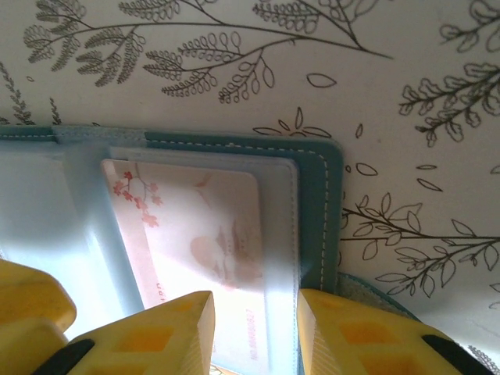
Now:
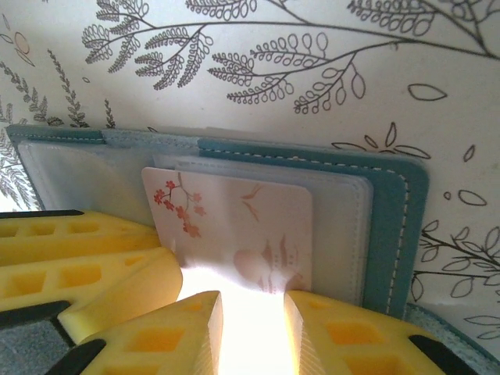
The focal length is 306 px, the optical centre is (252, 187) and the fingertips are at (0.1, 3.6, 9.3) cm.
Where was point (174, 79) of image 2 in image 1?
[114, 76]
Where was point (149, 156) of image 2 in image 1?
[103, 149]
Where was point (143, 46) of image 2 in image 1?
[83, 45]
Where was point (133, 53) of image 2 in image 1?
[74, 52]
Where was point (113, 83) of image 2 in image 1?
[57, 82]
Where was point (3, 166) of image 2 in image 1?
out of view
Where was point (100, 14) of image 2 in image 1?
[40, 15]
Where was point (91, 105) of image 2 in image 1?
[36, 104]
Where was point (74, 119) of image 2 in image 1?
[20, 119]
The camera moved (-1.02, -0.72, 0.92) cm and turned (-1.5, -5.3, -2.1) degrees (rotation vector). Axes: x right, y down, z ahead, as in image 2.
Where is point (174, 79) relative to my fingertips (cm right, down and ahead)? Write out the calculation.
Match in image 1: (114, 76)
Lens distortion: small
Corrected for the turn = (114, 76) rotated by (1.5, 5.3, 2.1) degrees = (150, 67)
Shift in x = 150 − 174 = -24 px
Pixels from centre = 150 − 252 = -102 px
Depth = (focal length × move right − pixels from centre × move ahead) / shift = (306 × (-1.02) − (-102) × 0.92) / (-24) = (-312.12 − (-93.84)) / (-24) = -218.28 / (-24) = 9.1 cm
Right of the camera = (x − centre x) × depth / focal length = (174 − 252) × 9.1 / 306 = -2.3 cm
Down from the camera = (y − centre y) × depth / focal length = (79 − 187) × 9.1 / 306 = -3.2 cm
Offset = (right, down, depth) − fingertips = (-2.3, -3.2, 9.1) − (0.1, 3.6, 9.3) = (-2.4, -6.8, -0.2) cm
Between the fingers? no
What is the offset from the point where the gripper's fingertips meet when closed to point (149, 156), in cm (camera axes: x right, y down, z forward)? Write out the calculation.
Match in image 1: (103, 149)
Lens distortion: small
Corrected for the turn = (103, 149) rotated by (1.5, 5.3, 2.1) degrees = (138, 138)
Shift in y = 138 − 156 = -18 px
Pixels from centre = 138 − 187 = -49 px
Depth = (focal length × move down − pixels from centre × move ahead) / shift = (306 × (-0.72) − (-49) × 0.92) / (-18) = (-220.32 − (-45.08)) / (-18) = -175.24 / (-18) = 9.7 cm
Right of the camera = (x − centre x) × depth / focal length = (149 − 252) × 9.7 / 306 = -3.3 cm
Down from the camera = (y − centre y) × depth / focal length = (156 − 187) × 9.7 / 306 = -1.0 cm
Offset = (right, down, depth) − fingertips = (-3.3, -1.0, 9.7) − (0.1, 3.6, 9.3) = (-3.4, -4.6, 0.4) cm
Between the fingers? no
